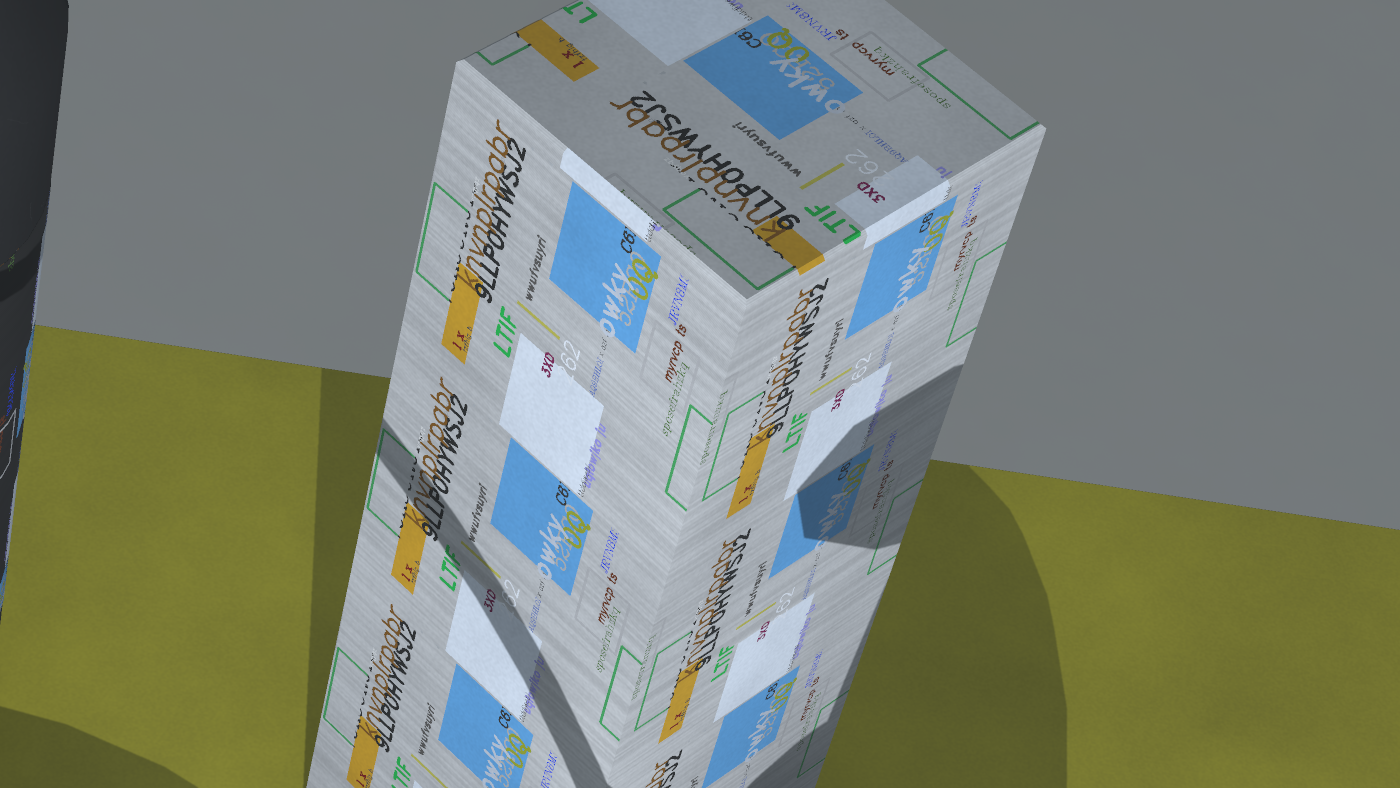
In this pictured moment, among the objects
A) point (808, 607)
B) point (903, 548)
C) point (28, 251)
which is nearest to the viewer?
point (28, 251)

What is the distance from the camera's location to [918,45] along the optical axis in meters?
0.692

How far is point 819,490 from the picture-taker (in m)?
0.714

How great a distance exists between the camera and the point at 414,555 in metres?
0.742

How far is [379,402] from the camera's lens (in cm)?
89.0

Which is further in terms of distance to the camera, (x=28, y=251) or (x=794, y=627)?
(x=794, y=627)

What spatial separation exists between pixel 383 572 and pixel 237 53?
1.244m

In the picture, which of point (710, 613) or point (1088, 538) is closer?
point (710, 613)

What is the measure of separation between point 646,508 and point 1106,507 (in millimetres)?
247

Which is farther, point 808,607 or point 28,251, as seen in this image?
point 808,607

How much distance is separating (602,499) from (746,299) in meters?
0.064

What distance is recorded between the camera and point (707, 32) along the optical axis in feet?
2.244

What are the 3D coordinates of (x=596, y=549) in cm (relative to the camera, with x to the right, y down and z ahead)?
(-1.8, 2.7, 70.0)

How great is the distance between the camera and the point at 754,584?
72.0 cm

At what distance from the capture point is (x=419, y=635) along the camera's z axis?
0.752 metres

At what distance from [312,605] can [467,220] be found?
0.597ft

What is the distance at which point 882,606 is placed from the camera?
0.878 m

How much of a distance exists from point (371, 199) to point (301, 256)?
5.3 cm

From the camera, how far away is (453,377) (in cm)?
70.8

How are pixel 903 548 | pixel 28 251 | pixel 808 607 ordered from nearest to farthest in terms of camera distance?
1. pixel 28 251
2. pixel 808 607
3. pixel 903 548

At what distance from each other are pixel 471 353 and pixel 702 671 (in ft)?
0.243

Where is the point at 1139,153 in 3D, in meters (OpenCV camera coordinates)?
(0.220, -0.120, 2.048)

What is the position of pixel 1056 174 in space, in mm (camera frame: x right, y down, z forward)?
(176, -108, 2025)
